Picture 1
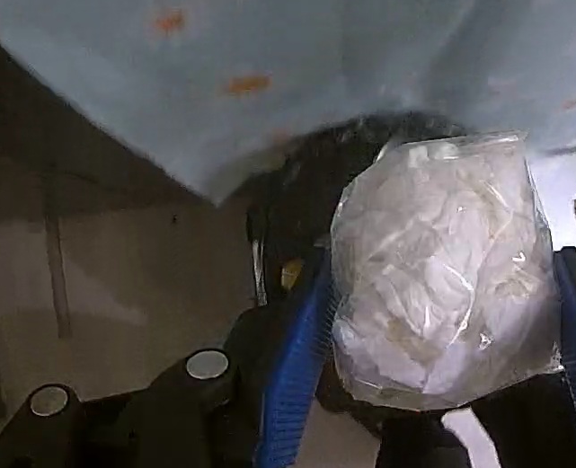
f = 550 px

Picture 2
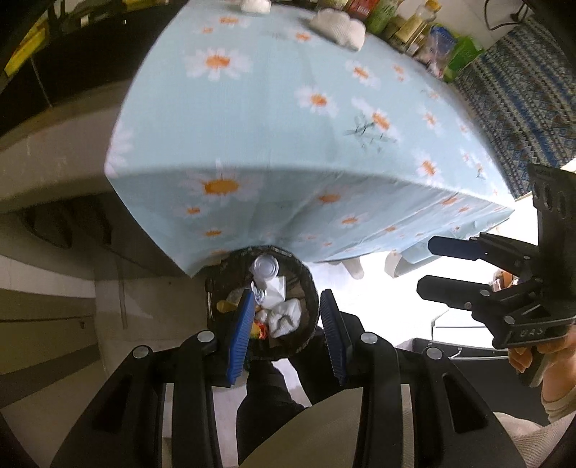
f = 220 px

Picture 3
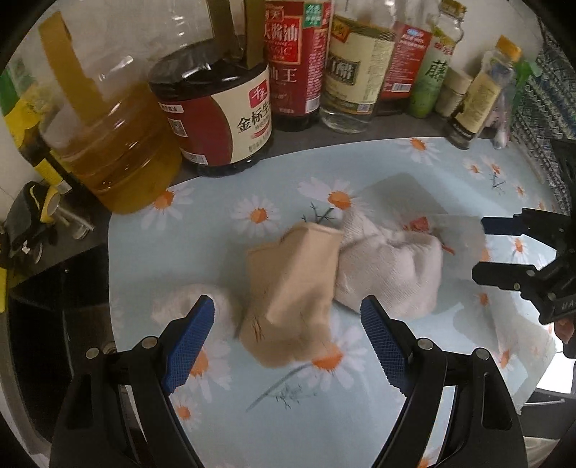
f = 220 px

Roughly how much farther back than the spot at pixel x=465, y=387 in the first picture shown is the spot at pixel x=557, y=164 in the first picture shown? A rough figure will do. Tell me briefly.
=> About 88 cm.
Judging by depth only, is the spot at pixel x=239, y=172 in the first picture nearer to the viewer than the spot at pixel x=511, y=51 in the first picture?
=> no
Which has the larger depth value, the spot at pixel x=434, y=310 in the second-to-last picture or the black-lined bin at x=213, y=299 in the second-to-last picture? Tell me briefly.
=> It would be the spot at pixel x=434, y=310 in the second-to-last picture.
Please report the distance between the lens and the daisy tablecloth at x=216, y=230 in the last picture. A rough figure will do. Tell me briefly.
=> Depth: 19 cm.
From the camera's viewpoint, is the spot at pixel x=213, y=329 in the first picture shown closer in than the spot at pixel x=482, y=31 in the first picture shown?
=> no
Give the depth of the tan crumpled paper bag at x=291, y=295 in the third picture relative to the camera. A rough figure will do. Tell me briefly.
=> 11 cm or so.
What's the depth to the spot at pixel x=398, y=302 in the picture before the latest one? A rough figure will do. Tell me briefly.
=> It's 121 cm away.
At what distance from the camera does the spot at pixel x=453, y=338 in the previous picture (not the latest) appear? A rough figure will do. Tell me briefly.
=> 110 cm or so.
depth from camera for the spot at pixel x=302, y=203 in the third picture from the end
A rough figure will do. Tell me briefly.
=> 46 cm or so.
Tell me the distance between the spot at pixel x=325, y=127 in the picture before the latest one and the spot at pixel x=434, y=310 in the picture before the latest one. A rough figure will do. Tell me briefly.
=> They're about 164 cm apart.
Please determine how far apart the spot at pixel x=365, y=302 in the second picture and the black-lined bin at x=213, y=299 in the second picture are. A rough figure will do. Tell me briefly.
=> It comes to 96 cm.
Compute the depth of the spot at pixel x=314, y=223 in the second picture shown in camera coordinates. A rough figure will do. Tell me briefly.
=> Estimated at 29 cm.
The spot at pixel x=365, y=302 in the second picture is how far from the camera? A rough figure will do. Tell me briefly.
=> Around 115 cm.
